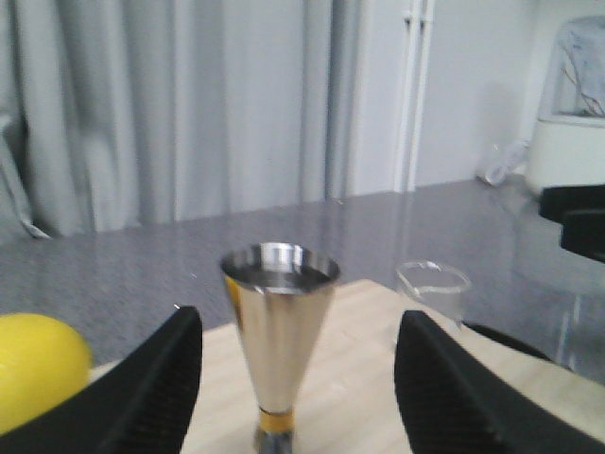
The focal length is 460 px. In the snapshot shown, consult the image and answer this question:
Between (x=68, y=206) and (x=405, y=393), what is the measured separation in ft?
1.841

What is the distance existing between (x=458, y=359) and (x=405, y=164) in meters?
0.934

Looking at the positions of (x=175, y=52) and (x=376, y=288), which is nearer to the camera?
(x=376, y=288)

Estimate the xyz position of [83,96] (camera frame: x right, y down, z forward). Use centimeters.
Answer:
(-27.2, -13.9, 58.3)

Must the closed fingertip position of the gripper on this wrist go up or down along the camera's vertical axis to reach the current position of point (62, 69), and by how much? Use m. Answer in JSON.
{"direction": "up", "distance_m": 0.188}

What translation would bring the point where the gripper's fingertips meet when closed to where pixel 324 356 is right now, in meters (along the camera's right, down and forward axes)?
(0.016, 0.071, 0.212)

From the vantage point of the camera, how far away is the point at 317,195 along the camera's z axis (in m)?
0.866

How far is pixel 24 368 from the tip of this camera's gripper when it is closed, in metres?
0.159

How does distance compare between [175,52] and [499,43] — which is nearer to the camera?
[175,52]

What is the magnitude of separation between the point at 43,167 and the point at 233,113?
0.283 meters

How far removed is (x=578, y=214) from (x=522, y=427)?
22.4 centimetres

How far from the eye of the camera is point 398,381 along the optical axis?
11.3cm

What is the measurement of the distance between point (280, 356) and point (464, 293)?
0.187m

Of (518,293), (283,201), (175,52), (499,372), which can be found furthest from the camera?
(283,201)

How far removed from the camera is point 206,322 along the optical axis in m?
0.400

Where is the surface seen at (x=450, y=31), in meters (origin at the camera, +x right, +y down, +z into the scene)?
(0.315, -0.377, 1.005)

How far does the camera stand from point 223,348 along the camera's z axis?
330 millimetres

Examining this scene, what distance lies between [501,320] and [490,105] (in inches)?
34.08

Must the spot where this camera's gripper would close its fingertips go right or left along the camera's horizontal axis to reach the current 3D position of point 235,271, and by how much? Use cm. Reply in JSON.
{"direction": "left", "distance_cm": 2.5}

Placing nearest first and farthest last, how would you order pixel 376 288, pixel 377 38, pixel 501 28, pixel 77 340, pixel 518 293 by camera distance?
pixel 77 340
pixel 376 288
pixel 518 293
pixel 377 38
pixel 501 28

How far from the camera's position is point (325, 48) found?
0.789 meters

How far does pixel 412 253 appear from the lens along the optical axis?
2.018 feet

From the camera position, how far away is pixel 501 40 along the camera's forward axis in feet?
3.757

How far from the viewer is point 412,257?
60.3 cm

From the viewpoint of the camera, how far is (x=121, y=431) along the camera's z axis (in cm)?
6.5

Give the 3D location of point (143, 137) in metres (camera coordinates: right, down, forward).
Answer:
(-0.217, -0.095, 0.635)

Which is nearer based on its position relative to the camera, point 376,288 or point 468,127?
point 376,288
